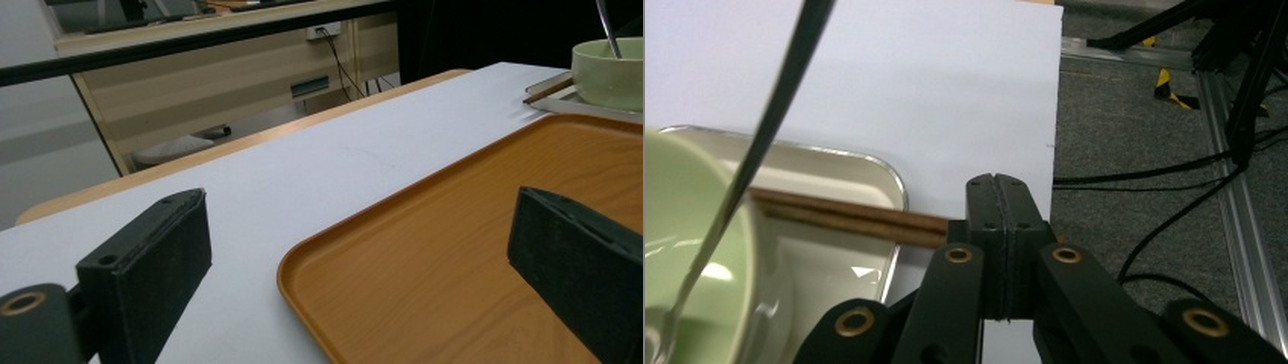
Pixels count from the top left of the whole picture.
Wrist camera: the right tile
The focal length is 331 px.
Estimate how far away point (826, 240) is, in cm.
15.6
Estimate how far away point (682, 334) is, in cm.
12.8
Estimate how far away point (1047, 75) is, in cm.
20.5
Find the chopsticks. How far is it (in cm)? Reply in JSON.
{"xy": [847, 217], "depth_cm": 14.6}
